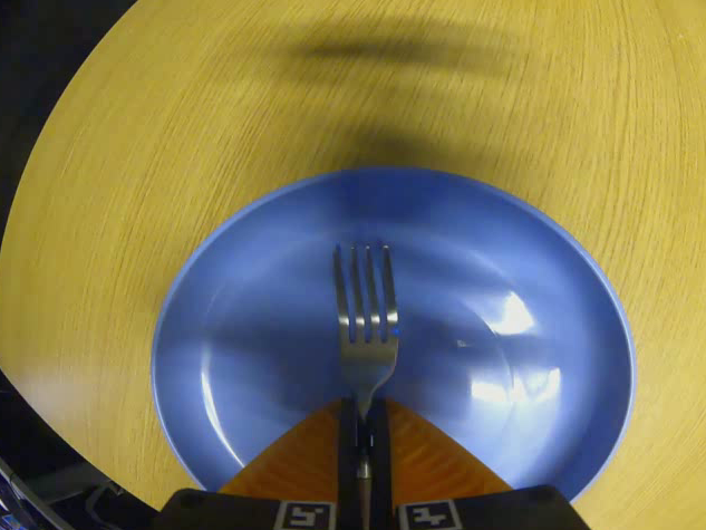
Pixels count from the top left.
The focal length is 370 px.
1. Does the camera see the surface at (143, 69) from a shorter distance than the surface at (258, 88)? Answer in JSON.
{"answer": false}
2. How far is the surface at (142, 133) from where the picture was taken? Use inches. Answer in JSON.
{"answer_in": 7.9}
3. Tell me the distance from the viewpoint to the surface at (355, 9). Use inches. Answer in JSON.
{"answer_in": 7.1}
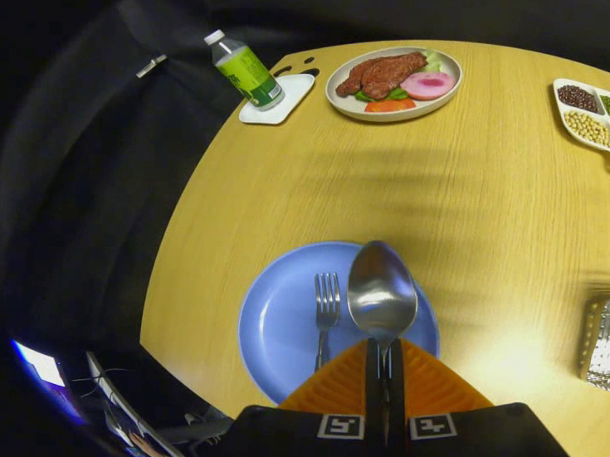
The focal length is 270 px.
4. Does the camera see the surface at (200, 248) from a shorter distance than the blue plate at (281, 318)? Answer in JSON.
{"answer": false}
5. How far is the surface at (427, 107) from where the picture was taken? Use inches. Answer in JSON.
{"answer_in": 11.4}
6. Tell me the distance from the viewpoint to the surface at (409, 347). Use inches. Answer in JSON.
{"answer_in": 4.6}
